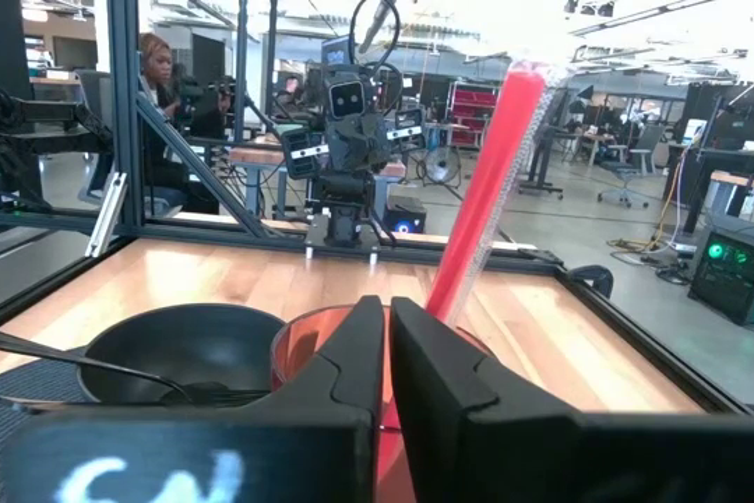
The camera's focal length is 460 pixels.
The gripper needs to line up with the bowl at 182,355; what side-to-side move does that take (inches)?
left: 5.4
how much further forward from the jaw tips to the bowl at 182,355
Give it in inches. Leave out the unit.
8.4
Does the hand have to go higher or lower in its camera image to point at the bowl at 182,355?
down
